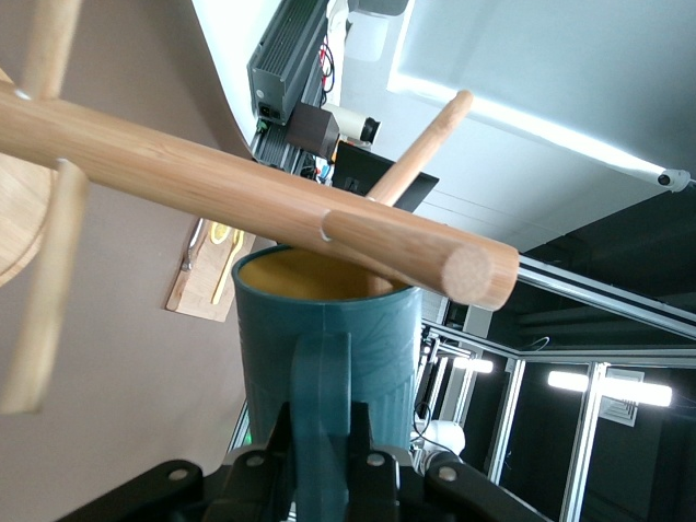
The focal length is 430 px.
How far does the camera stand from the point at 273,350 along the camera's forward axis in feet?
0.503

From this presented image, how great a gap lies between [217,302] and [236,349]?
531 millimetres

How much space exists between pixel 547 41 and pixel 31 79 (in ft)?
9.663

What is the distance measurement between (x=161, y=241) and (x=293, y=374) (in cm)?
47.2

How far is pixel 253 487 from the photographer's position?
0.101 m

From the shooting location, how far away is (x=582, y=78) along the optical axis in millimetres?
2651

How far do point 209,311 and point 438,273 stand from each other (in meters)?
0.730

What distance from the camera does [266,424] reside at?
168mm

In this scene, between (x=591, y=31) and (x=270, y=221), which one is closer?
(x=270, y=221)

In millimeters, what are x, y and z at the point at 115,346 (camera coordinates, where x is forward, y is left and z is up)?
(512, 282, -104)

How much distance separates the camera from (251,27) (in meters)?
0.623

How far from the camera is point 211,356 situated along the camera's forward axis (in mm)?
1021

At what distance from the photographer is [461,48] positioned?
271.9cm

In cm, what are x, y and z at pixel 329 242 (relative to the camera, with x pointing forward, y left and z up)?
(14.5, 0.6, 0.6)

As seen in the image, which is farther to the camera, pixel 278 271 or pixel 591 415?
pixel 591 415

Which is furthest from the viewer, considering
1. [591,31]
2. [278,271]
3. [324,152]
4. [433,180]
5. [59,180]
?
[591,31]

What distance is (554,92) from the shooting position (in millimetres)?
2835

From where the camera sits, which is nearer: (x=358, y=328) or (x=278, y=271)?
(x=358, y=328)

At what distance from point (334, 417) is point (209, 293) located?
0.680 metres

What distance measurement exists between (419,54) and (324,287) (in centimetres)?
305.3

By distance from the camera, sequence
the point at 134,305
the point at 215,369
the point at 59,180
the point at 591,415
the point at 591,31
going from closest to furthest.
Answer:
1. the point at 59,180
2. the point at 134,305
3. the point at 215,369
4. the point at 591,415
5. the point at 591,31

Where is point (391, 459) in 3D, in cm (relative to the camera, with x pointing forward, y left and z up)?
(11.8, -1.2, -5.6)

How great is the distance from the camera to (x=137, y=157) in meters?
0.139
